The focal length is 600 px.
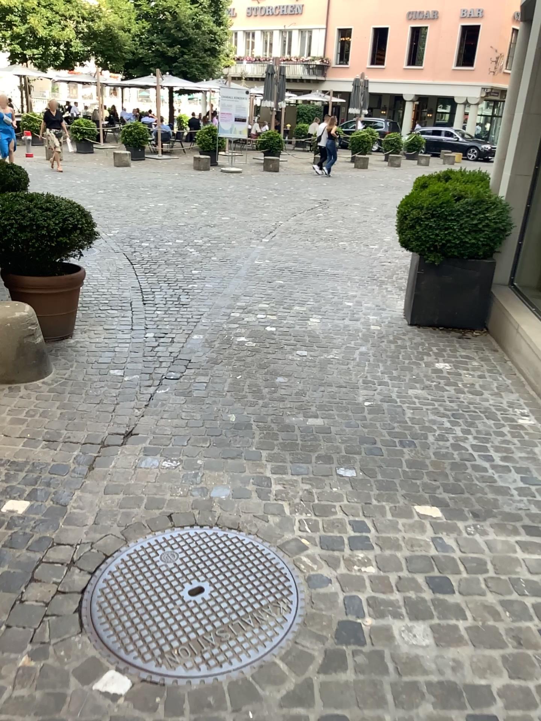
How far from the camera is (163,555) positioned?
2.19m

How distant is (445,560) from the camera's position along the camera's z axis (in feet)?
7.23

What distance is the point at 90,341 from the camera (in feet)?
14.0

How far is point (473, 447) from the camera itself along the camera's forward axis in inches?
120

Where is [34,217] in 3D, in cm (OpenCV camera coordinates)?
(-153, -88, 389)

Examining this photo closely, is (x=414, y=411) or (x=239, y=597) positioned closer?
(x=239, y=597)

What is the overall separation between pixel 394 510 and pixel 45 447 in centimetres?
164

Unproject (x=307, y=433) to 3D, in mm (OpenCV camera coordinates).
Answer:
(198, 426, 3141)

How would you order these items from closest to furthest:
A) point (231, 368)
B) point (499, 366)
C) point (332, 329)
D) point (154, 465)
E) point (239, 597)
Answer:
point (239, 597)
point (154, 465)
point (231, 368)
point (499, 366)
point (332, 329)

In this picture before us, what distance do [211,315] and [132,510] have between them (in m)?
2.71

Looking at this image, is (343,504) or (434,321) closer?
(343,504)

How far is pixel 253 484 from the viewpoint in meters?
2.68

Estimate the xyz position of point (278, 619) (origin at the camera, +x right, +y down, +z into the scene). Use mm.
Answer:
(31, 858, 1923)

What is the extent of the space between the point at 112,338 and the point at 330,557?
8.76 ft

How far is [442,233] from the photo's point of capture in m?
4.70

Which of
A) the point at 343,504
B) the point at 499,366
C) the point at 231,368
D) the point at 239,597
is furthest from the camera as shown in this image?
the point at 499,366

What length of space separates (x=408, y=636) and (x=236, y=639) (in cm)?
53

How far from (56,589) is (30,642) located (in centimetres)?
23

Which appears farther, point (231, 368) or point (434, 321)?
point (434, 321)

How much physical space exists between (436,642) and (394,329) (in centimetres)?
323

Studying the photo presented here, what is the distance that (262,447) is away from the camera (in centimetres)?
299

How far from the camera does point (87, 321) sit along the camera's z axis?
15.2ft

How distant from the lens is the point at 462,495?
2621 millimetres
